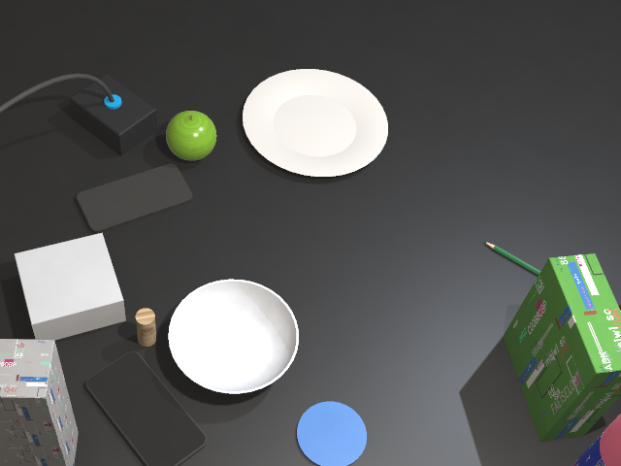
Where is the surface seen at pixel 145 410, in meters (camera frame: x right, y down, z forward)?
(-0.203, 0.217, 1.066)

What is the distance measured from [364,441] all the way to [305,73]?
638mm

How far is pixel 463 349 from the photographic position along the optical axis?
117.7 cm

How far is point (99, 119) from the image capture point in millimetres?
1283

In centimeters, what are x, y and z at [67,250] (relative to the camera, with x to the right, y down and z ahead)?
(-31.7, 2.3, 113.6)

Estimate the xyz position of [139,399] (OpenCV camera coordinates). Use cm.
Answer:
(-21.1, 20.5, 107.3)

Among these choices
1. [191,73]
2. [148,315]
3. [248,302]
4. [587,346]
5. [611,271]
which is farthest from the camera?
[191,73]

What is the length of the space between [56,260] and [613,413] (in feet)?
2.476

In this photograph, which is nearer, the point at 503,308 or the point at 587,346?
the point at 587,346

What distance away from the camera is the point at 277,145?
1345mm

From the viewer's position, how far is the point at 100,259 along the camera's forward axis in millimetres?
1134

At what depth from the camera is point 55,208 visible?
4.063 feet

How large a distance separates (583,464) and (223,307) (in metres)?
0.487

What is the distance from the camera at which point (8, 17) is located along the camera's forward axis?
145.6 centimetres

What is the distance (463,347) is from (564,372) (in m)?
0.177

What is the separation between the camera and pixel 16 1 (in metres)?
1.482

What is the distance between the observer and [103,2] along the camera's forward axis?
4.936 ft

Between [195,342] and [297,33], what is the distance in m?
0.634

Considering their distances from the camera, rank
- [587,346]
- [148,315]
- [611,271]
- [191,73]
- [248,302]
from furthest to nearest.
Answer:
[191,73], [611,271], [248,302], [148,315], [587,346]

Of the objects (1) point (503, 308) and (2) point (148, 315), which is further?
(1) point (503, 308)

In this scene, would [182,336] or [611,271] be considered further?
[611,271]

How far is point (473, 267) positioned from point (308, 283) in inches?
9.68

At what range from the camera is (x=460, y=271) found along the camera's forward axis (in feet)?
4.109
